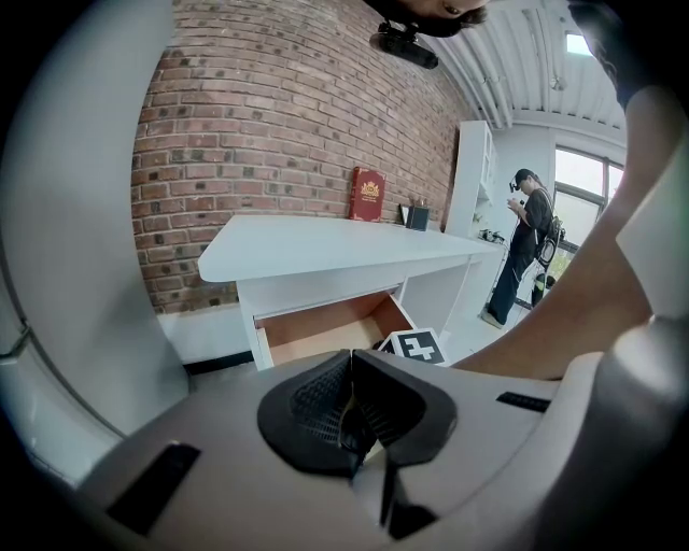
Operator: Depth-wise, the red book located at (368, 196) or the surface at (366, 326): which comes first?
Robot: The surface at (366, 326) is closer to the camera.
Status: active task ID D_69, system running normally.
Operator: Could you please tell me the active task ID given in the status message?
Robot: The active task ID is D_69.
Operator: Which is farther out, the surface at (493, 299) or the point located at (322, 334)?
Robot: The surface at (493, 299) is the more distant one.
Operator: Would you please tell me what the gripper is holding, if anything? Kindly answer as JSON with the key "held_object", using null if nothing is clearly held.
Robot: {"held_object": null}
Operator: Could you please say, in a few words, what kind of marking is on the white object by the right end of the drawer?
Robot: A black-and-white square marker pattern
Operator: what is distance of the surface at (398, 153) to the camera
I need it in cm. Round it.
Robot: Its depth is about 90cm.
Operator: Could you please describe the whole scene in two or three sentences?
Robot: A white desk with an open drawer stands against a brick wall, with a red book and a dark container on top of it. A person in dark clothing and a cap stands in the background near a large window. A gripper with black fingers is in the foreground, and part of another person is visible close to the camera.
